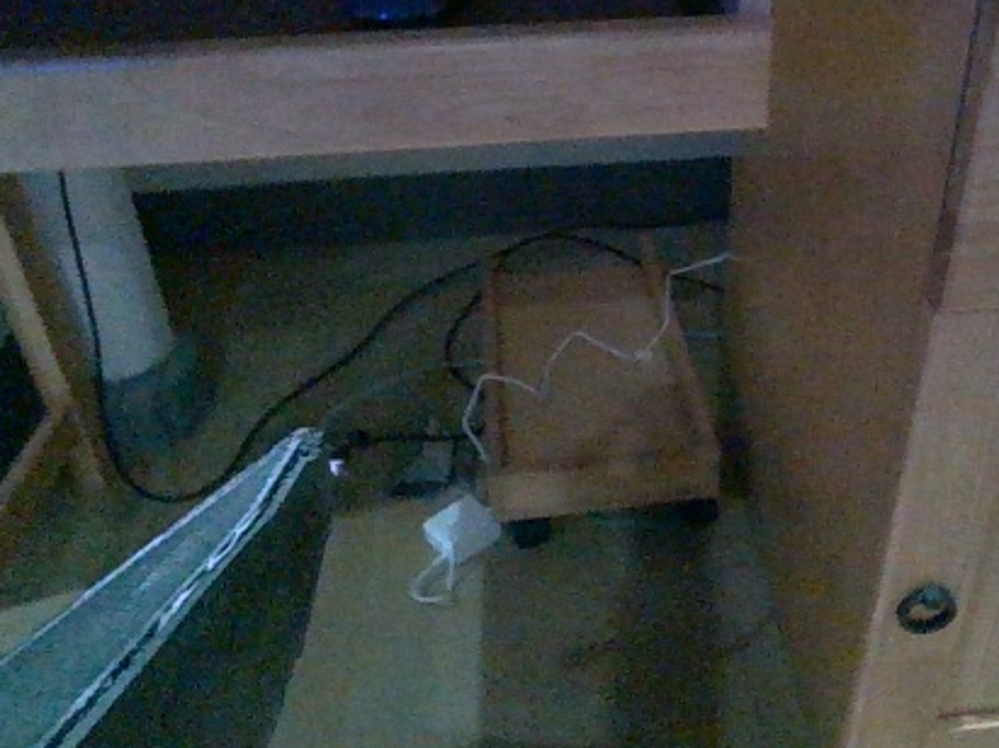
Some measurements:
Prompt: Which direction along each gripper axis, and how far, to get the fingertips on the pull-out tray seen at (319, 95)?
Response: Left 14.2 centimetres; down 7.6 centimetres; forward 30.6 centimetres.

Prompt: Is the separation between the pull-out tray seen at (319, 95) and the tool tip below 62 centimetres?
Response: Yes.

